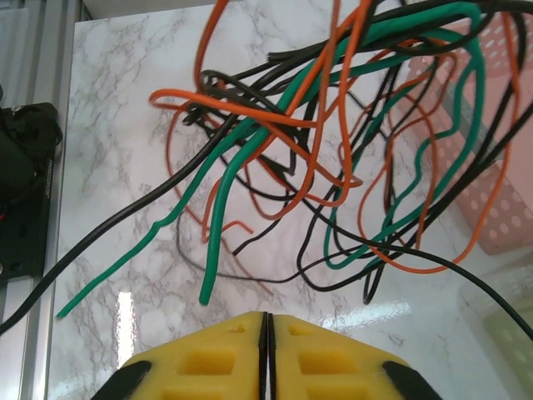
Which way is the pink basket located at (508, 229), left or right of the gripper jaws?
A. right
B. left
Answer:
A.
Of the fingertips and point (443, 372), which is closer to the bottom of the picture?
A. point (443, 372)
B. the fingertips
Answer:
A.
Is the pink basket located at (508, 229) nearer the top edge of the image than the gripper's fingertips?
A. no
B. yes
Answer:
B.
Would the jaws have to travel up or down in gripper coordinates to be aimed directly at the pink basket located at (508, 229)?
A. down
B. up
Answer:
A.
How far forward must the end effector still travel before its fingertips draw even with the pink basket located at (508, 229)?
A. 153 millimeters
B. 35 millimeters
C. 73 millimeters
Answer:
A.
